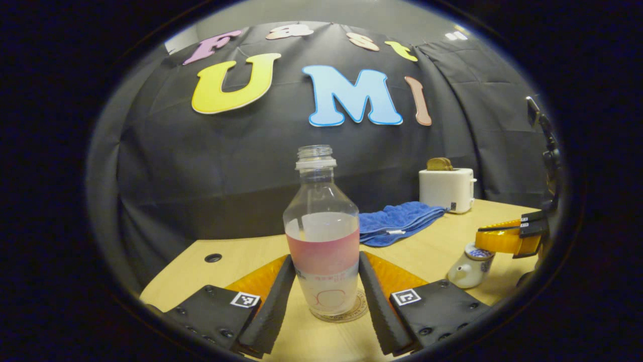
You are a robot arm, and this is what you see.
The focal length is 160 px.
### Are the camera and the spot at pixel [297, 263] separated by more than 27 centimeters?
no

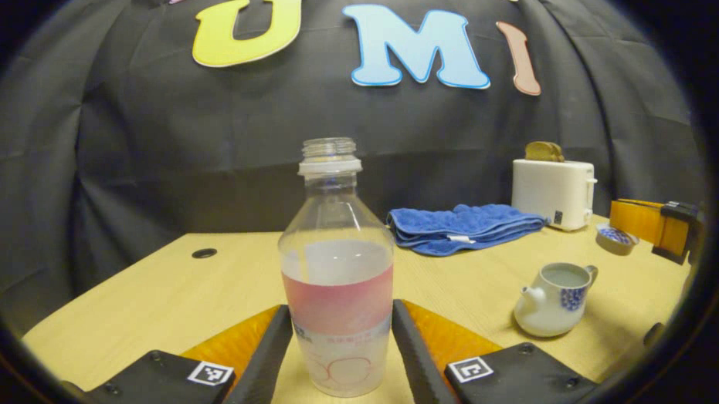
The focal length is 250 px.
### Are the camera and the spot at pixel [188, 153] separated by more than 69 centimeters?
no

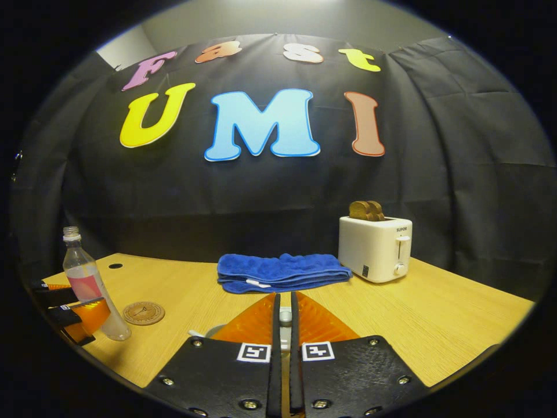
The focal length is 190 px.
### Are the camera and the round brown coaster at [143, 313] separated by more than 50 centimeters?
no

